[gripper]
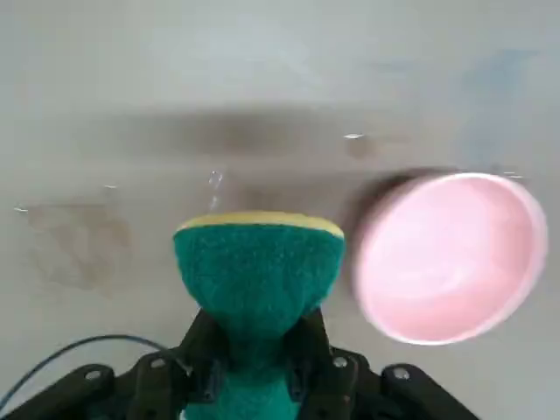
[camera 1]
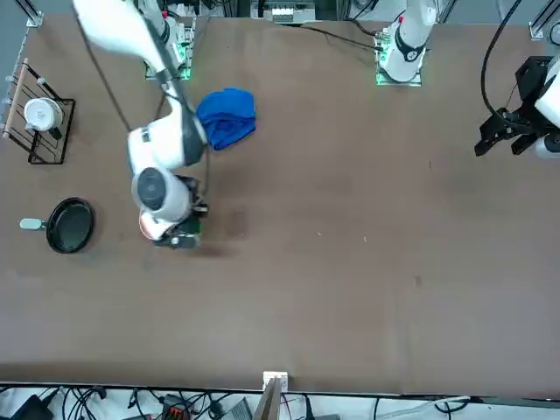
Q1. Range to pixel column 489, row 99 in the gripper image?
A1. About 250 millimeters

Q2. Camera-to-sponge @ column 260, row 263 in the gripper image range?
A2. About 120 millimeters

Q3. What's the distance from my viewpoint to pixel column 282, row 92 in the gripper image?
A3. About 238 millimeters

